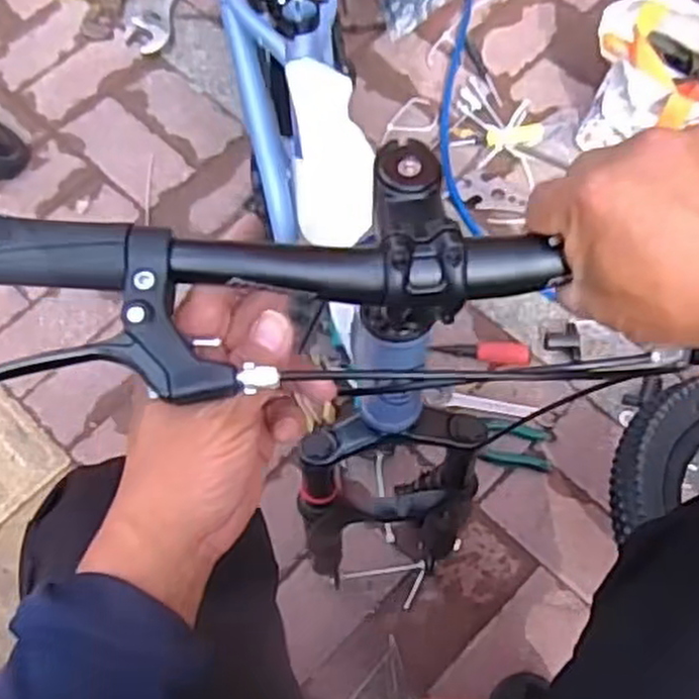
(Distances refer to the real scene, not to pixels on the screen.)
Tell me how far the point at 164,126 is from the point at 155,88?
7.7cm

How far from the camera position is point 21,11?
51.74 inches

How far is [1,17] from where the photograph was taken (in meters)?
1.314

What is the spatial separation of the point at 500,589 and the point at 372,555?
15.2cm

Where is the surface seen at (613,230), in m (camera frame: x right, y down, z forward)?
(0.111, -0.047, 0.348)

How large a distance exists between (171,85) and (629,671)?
1072 millimetres

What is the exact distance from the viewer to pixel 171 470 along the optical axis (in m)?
0.360

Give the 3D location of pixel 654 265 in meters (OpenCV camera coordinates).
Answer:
(0.126, -0.032, 0.341)

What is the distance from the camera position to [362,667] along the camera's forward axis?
2.757 ft

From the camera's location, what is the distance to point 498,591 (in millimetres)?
883

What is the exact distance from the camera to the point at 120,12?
1306mm

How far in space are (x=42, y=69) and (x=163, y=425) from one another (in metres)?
1.075

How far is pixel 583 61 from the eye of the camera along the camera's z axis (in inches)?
49.51

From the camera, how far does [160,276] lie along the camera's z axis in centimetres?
37.5

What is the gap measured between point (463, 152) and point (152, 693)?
0.984 m

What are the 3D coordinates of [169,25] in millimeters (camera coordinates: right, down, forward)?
(-286, -494, 1297)

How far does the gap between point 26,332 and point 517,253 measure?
2.752 ft

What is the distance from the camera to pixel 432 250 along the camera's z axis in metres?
0.391
